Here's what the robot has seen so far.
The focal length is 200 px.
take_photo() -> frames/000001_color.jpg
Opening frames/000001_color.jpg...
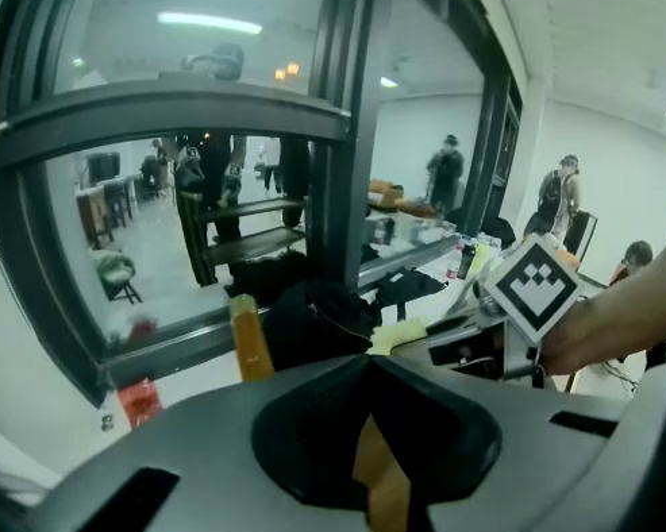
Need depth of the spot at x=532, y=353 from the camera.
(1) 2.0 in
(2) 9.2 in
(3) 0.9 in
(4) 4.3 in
4
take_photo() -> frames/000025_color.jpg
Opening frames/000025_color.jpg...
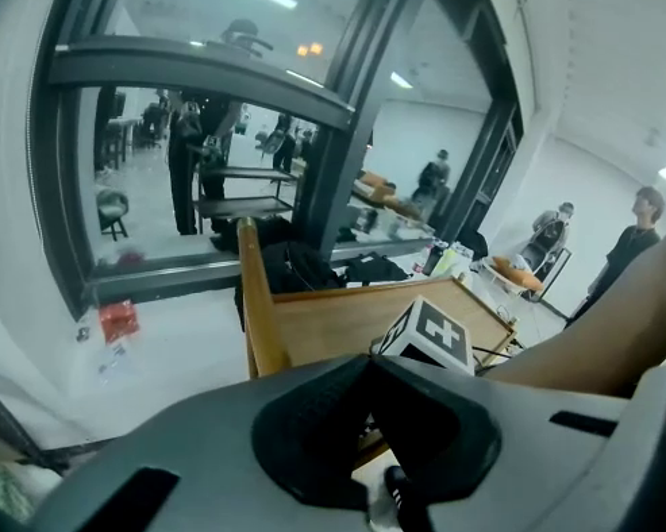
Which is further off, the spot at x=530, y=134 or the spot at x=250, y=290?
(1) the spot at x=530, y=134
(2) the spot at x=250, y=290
1
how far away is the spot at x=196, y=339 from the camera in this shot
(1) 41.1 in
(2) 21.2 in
2
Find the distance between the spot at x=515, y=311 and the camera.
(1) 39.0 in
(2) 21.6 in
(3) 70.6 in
3
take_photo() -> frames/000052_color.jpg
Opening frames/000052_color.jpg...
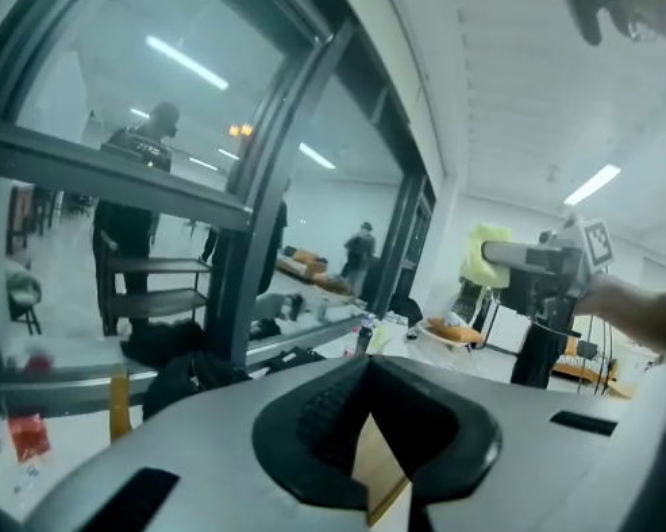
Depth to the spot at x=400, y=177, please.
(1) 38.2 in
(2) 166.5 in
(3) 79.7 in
3
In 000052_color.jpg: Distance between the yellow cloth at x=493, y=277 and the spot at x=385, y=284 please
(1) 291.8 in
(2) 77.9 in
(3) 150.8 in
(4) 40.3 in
2
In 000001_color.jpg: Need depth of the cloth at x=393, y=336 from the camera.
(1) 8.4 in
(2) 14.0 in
1
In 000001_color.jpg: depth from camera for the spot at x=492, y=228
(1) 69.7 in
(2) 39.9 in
1
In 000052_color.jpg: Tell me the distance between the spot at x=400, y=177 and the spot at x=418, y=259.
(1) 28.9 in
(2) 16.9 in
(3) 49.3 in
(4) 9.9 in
3
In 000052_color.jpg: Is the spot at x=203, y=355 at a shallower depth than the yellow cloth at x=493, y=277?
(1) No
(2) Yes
1
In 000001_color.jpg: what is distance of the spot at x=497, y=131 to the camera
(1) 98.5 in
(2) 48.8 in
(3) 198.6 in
2
